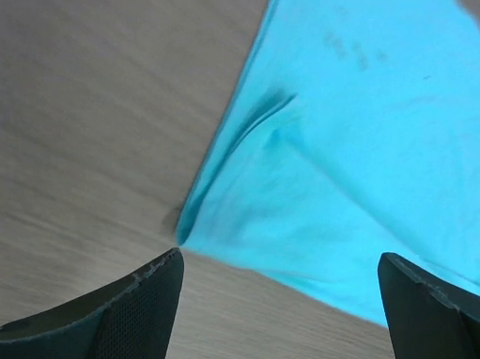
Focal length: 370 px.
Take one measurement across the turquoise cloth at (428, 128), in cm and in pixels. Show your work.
Real size ≈ 31.5 cm
Opposite edges: (354, 314), (473, 18)
Size in pixels = √((473 − 354)² + (314 − 18)²) = 319 px
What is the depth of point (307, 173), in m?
0.29
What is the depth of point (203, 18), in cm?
23.5
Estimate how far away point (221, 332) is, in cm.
27.7
